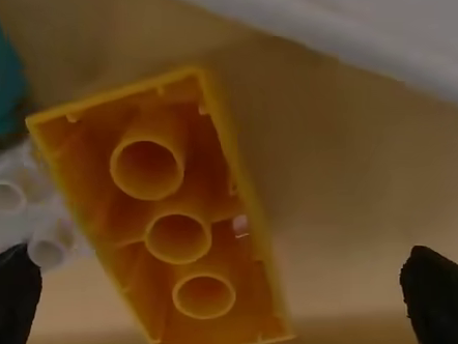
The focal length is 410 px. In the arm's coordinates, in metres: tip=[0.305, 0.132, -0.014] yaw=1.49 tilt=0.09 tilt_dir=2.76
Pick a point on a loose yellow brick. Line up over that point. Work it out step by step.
Loose yellow brick: at (176, 289)
Spot straight below the gripper: (217, 269)
Error right in the image ≈ -0.009 m
Error up in the image ≈ 0.001 m
Image right, in the arm's axes = (cos(yaw), sin(yaw)) = (cos(1.49), sin(1.49)) = (0.081, 0.997)
Image up, in the arm's axes = (-sin(yaw), cos(yaw)) = (-0.997, 0.081)
Move = error right × image right + error up × image up = -0.009 × (0.081, 0.997) + 0.001 × (-0.997, 0.081) = (-0.002, -0.009) m
Target = tip + move = (0.305, 0.132) + (-0.002, -0.009) = (0.303, 0.123) m
Length of the move = √((-0.002)² + (-0.009)²) = 0.009 m
Lined up before the move (within 0.02 m)? 0.009 < 0.02, so yes
